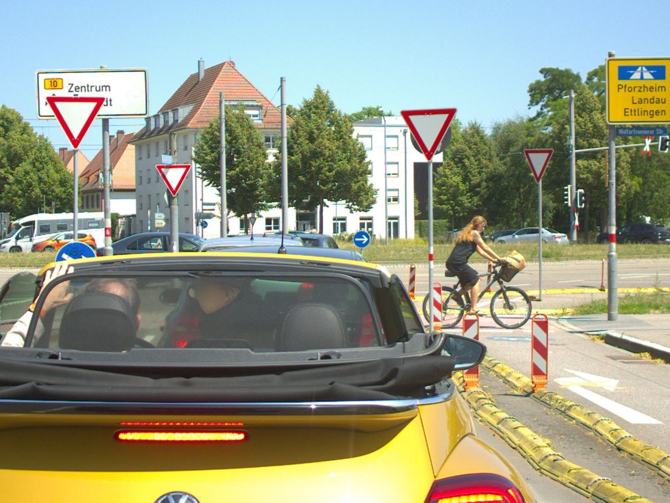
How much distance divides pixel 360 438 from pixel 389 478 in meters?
0.16

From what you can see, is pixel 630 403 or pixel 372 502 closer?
pixel 372 502

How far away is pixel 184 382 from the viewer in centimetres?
378

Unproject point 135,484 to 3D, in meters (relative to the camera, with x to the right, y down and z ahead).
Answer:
(-0.45, 0.52, 3.41)

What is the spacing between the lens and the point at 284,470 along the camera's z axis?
345 centimetres

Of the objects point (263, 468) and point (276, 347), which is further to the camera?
point (276, 347)

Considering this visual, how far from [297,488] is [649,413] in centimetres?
1034

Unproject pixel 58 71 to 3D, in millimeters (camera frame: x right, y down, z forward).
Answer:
(-4583, -2967, 25379)

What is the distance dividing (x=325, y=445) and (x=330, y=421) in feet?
0.44

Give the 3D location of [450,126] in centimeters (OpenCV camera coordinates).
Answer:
(161, -173, 2150)

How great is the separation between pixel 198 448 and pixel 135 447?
140 mm

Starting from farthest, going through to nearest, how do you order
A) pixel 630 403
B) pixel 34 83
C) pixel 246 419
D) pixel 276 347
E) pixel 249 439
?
1. pixel 34 83
2. pixel 630 403
3. pixel 276 347
4. pixel 246 419
5. pixel 249 439

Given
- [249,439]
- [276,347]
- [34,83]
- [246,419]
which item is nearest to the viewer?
[249,439]

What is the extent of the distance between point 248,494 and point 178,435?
233 millimetres

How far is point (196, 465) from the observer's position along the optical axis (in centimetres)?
345

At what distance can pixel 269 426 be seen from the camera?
11.7ft

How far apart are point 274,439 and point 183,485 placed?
24cm

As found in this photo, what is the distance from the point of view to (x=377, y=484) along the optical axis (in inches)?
137

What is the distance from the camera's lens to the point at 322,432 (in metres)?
3.37

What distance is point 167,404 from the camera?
12.0ft

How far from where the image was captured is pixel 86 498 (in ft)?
11.0

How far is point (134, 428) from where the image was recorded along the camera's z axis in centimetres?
337

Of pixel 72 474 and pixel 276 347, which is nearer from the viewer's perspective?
pixel 72 474
